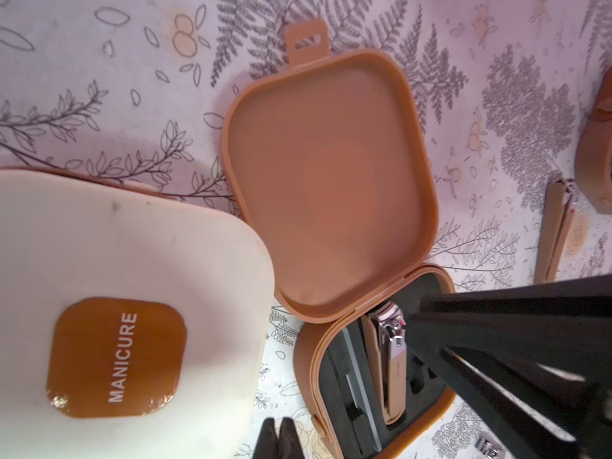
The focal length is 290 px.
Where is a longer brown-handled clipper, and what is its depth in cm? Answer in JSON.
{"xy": [384, 325], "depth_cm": 15.6}
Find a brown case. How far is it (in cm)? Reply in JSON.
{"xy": [323, 152], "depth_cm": 14.2}
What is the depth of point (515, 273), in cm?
23.5
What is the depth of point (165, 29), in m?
0.106
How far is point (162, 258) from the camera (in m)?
0.096
